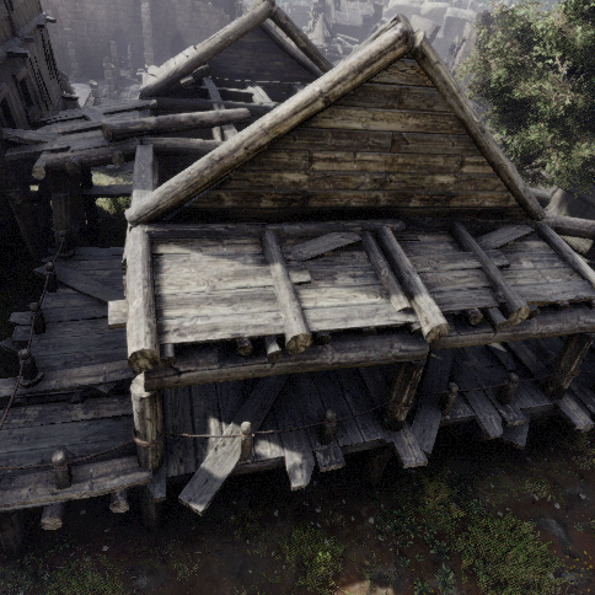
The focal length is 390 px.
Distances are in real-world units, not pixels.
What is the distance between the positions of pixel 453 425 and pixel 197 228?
6.86 metres

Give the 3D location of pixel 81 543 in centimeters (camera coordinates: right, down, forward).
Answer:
(-401, 457, 697)

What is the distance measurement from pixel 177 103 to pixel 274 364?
1161cm

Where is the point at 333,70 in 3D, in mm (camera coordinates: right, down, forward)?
(532, -3440, 6106)

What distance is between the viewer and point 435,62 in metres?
6.34

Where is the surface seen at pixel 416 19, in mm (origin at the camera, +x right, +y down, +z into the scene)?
(22701, -53836, 78983)

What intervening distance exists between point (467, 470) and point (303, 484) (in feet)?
15.6

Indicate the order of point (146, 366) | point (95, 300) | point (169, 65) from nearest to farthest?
point (146, 366) → point (95, 300) → point (169, 65)

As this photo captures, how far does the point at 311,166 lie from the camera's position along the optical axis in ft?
22.6

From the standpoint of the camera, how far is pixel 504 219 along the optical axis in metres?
8.86

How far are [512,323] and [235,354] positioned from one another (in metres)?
5.00

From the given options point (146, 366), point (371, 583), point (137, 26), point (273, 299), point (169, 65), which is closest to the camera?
point (146, 366)

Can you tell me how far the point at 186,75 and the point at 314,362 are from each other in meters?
12.0

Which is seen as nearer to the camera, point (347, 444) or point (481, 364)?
point (347, 444)

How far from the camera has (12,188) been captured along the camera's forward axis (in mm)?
10420

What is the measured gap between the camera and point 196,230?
668 cm

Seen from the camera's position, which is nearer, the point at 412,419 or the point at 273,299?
the point at 273,299

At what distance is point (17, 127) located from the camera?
1109cm

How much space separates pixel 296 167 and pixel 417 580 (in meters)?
7.73

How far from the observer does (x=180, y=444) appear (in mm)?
6912

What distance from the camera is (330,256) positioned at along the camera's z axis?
7106 millimetres

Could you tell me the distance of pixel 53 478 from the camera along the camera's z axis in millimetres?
6031

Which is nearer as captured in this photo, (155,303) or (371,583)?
(155,303)
